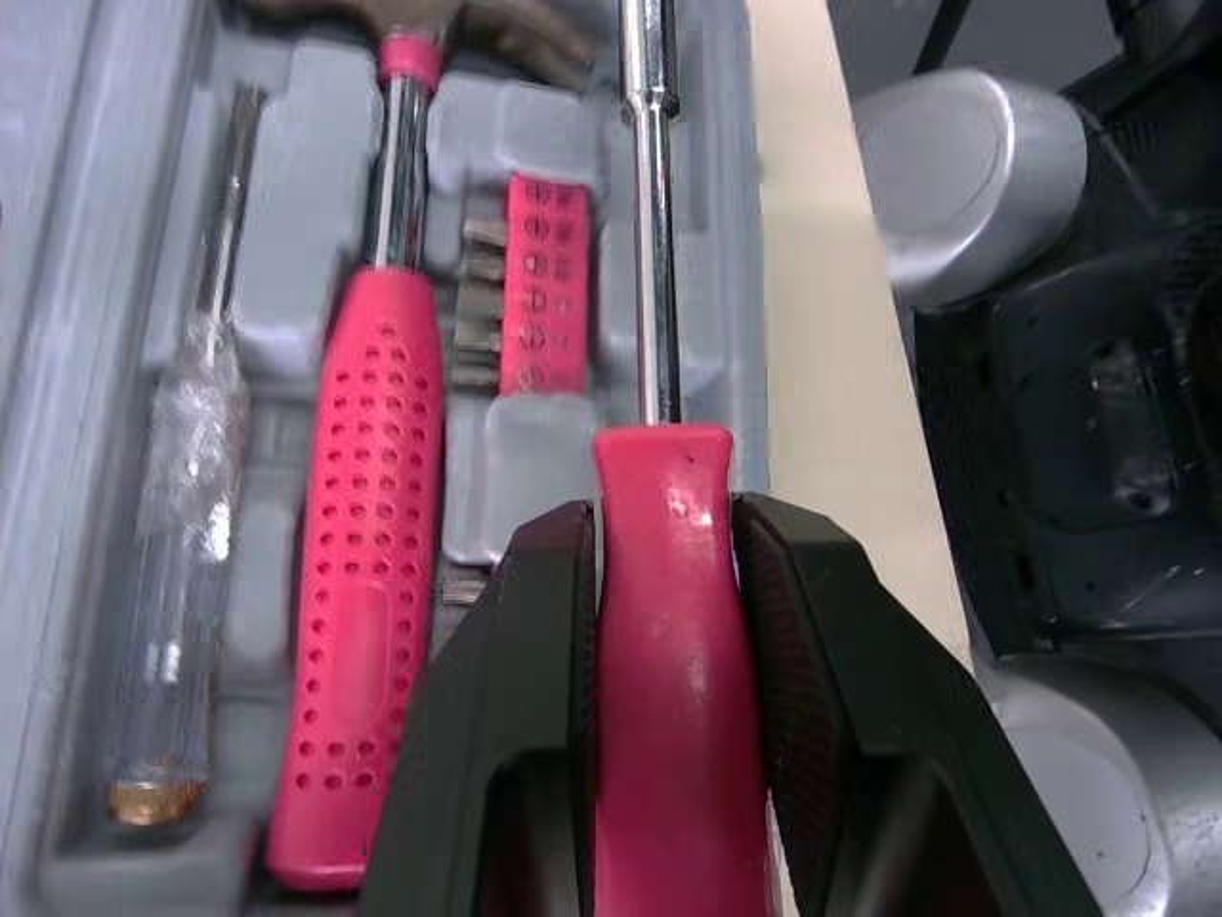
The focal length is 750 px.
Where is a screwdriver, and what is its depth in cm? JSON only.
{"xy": [201, 400], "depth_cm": 11.9}
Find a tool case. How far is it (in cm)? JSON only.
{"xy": [117, 86], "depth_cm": 13.2}
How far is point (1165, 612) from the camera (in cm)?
24.8
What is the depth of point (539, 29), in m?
0.152
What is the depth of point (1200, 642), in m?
0.244
